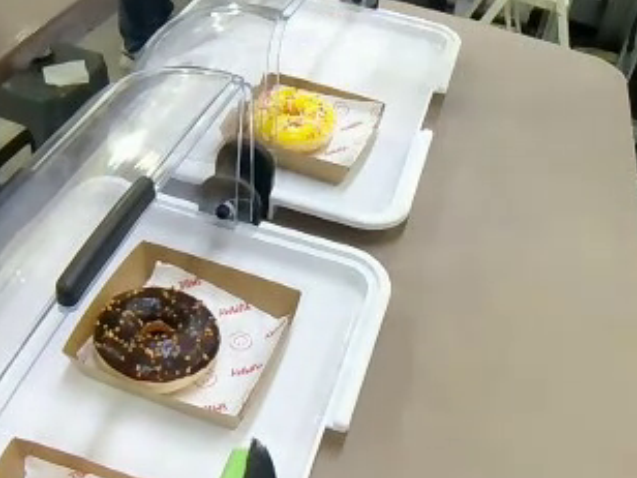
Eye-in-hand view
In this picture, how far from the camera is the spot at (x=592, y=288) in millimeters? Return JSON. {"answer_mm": 678}
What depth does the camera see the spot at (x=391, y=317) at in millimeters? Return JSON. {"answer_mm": 623}
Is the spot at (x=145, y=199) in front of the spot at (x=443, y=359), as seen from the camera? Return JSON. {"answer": true}
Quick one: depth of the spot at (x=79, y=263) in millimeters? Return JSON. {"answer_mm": 350}
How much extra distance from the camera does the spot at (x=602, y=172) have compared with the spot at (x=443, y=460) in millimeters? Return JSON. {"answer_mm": 304}
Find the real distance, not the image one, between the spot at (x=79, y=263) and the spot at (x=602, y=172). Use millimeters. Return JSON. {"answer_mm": 660}
